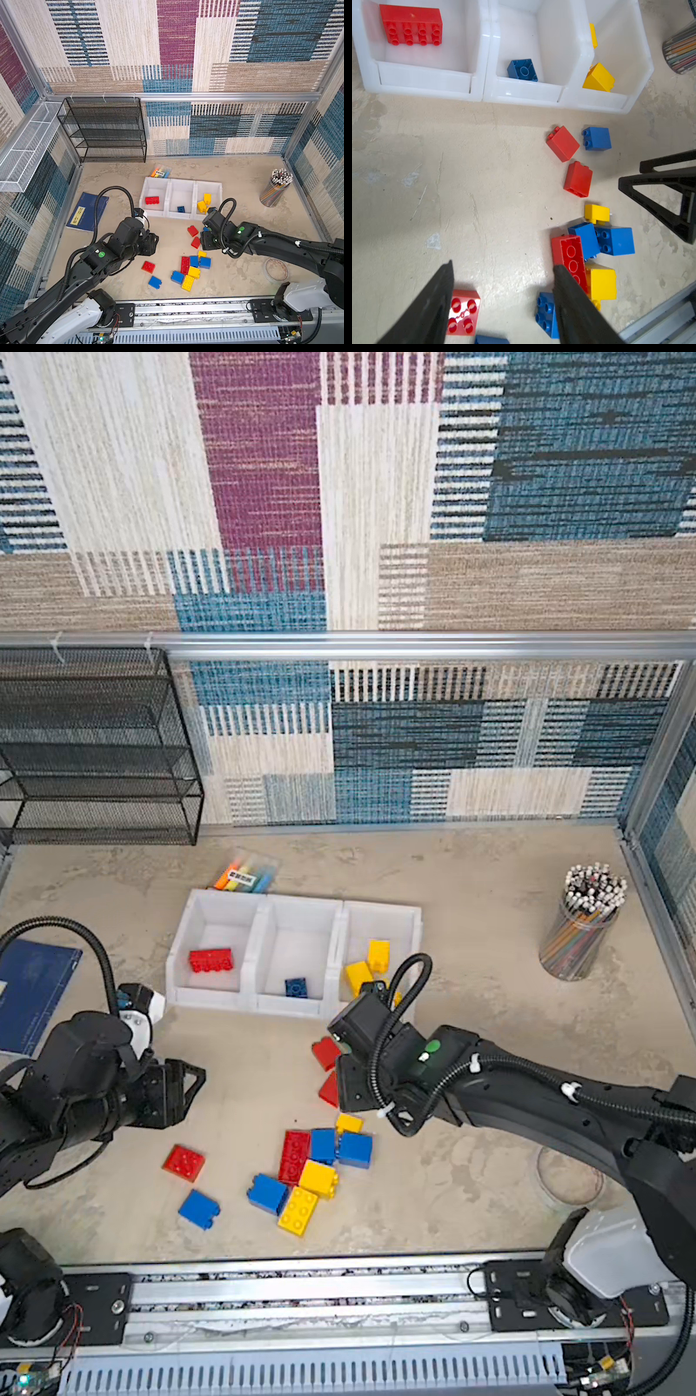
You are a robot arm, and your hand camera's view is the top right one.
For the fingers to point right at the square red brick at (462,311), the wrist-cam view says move down.
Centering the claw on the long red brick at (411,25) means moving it 10 centimeters left and 12 centimeters up.
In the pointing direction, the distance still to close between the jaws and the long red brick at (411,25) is 20 centimeters.
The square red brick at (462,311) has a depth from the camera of 19 centimeters.
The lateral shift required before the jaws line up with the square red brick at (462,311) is 4 centimeters left.
